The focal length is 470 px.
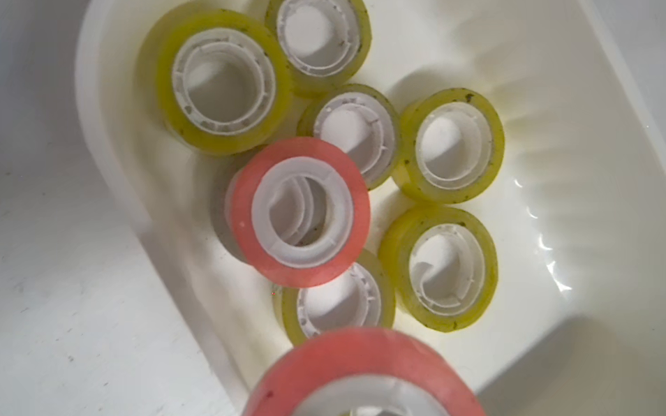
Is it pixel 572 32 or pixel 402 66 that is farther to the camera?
pixel 402 66

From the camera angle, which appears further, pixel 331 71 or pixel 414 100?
pixel 414 100

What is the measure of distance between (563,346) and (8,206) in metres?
0.26

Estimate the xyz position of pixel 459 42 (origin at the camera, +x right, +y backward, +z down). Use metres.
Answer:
(0.054, -0.215, -0.069)

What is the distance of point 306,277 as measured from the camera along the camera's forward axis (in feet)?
0.60

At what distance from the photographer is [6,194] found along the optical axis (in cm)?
17.3

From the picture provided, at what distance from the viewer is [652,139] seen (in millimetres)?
177

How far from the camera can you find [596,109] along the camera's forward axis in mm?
185

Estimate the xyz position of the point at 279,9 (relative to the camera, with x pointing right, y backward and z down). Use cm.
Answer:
(-2.2, -18.4, -7.5)

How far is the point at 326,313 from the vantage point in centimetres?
21.3

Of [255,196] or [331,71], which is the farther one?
[331,71]

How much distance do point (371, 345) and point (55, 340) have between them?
0.15 meters

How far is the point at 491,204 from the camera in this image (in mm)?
234

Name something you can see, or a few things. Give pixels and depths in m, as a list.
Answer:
- translucent pink-red tape roll [366, 358]: 0.092 m

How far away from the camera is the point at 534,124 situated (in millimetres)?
209

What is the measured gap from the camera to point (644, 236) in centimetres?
19.9

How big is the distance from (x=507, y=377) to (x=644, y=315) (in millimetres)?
61
